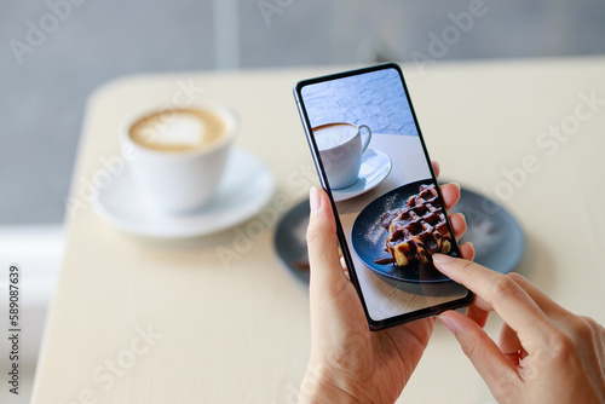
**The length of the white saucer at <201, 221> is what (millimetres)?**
Roughly 141 millimetres.

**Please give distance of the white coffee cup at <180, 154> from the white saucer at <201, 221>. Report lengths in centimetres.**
Roughly 5.7 centimetres.

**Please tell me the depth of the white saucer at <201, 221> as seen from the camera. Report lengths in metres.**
Roughly 0.805 metres.

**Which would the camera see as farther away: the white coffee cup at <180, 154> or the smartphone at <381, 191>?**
The white coffee cup.

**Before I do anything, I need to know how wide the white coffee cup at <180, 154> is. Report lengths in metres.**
Roughly 0.094 metres.

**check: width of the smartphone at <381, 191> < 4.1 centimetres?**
No.

